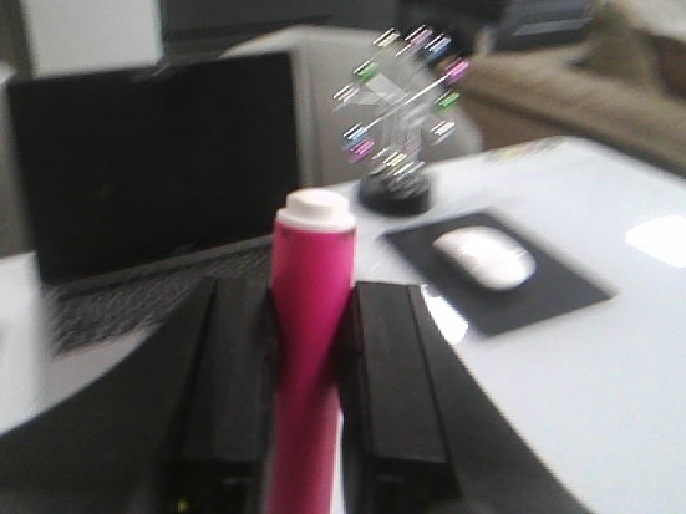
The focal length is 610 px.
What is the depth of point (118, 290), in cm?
62.3
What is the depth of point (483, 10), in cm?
185.0
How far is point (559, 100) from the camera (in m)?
1.455
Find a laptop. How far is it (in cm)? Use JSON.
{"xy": [158, 171], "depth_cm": 63.8}
